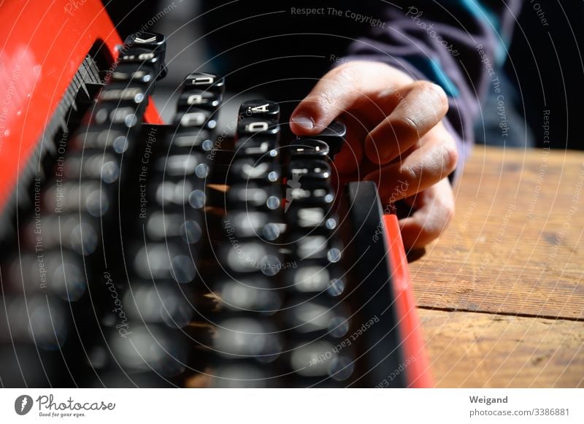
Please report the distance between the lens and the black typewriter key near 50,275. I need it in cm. About 14.0cm.
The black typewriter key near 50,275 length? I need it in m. About 0.014m.
